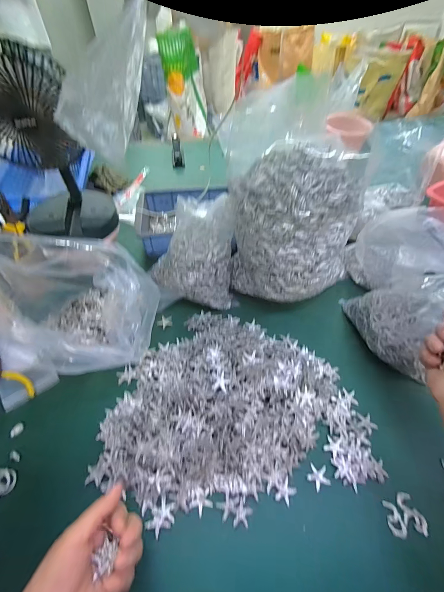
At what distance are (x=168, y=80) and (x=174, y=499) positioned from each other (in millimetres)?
1790

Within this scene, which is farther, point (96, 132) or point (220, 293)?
point (220, 293)

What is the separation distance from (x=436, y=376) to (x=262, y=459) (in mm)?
232

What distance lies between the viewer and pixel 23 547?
364 millimetres

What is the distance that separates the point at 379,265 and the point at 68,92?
57.0cm

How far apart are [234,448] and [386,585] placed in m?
0.208

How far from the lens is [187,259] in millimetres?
472

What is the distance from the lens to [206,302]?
0.518m

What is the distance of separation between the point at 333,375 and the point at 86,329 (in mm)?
416

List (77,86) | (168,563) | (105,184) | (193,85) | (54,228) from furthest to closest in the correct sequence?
(193,85), (105,184), (54,228), (168,563), (77,86)

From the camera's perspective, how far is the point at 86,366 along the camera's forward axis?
360 mm

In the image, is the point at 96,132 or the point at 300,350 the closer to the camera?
the point at 96,132

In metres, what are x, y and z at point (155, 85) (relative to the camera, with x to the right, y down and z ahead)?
(-0.538, -1.710, 2.276)

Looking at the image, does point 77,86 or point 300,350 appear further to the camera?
point 300,350

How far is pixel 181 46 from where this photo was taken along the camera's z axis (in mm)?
1373

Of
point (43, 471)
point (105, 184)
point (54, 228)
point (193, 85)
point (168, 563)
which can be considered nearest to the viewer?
point (168, 563)

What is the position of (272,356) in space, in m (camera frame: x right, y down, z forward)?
(0.078, 0.093, 0.431)

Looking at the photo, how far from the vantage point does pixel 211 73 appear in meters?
2.350

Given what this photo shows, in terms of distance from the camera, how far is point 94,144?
280 millimetres

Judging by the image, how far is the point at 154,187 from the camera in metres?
0.837

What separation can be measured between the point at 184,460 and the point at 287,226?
34.6cm

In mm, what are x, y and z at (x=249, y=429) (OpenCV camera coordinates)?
(38, 181, 380)

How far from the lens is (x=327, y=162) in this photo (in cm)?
36.5
